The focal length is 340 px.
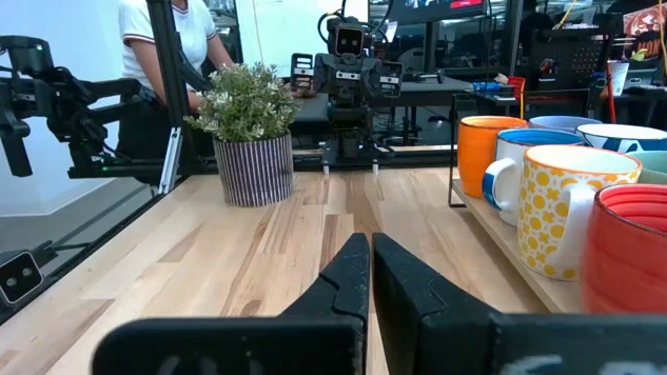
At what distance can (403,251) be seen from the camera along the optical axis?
9.0cm

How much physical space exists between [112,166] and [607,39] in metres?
2.58

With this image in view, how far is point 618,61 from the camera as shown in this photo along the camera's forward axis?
2080mm

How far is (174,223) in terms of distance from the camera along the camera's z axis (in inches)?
21.60

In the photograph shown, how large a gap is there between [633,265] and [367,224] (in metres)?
0.35

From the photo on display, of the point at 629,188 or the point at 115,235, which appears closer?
the point at 629,188

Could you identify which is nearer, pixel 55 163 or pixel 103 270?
pixel 103 270

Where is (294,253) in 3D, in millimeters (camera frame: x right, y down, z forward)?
(-51, 86, 450)

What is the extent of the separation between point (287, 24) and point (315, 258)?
2980mm

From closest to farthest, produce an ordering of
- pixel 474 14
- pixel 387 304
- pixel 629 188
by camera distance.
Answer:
pixel 387 304
pixel 629 188
pixel 474 14

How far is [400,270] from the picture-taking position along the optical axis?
77 mm

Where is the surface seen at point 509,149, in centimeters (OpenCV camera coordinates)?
(18.8, -4.1, 36.1)

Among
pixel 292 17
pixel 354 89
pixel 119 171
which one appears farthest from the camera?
pixel 292 17

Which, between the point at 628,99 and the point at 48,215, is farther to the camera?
the point at 48,215

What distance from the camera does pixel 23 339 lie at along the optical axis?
32.9 centimetres

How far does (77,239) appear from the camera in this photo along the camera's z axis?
0.51 meters

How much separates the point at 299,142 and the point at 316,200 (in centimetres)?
45.2

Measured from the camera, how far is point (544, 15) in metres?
2.13

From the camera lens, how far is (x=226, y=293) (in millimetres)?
380

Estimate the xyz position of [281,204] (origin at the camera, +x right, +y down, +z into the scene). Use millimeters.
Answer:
(-90, 30, 600)

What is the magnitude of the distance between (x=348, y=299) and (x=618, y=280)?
0.21 m

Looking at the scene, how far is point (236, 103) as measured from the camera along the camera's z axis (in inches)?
20.36

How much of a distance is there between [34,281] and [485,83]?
2724mm
